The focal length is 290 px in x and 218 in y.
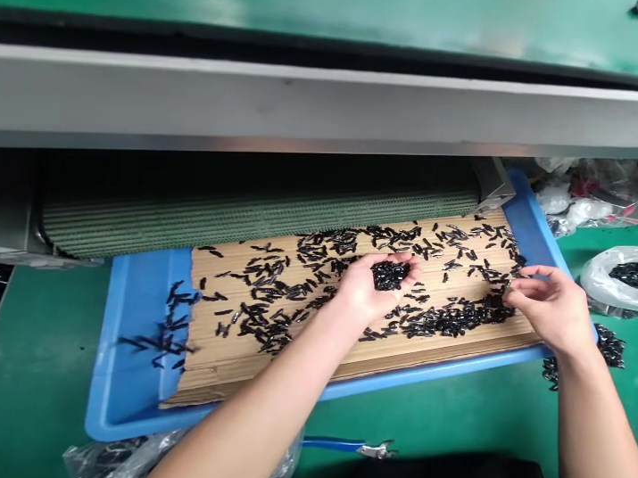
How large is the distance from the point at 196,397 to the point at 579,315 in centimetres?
43.3

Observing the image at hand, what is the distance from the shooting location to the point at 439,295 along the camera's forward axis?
39.1cm

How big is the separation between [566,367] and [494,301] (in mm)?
146

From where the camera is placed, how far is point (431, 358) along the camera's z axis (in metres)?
0.32

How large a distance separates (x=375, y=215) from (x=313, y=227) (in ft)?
0.23

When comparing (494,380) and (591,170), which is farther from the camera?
(591,170)

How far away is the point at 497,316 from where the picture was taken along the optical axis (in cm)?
36.5

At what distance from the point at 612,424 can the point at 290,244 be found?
457 mm

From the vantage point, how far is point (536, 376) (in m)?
0.34

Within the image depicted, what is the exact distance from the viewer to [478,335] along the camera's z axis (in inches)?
13.81

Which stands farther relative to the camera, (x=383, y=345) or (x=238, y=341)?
(x=238, y=341)

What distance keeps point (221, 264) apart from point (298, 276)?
0.11 metres

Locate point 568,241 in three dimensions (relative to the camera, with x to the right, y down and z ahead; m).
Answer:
(0.463, 0.006, 0.436)

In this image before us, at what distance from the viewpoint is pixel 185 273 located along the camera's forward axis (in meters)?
0.46

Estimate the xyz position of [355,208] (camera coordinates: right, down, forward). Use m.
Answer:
(0.040, -0.044, 0.316)

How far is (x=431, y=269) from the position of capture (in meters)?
0.41

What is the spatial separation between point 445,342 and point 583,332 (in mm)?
168

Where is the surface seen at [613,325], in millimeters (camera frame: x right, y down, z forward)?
(470, 189, 349)

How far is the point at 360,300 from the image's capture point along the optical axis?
0.33 m

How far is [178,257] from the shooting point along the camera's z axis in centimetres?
46.8
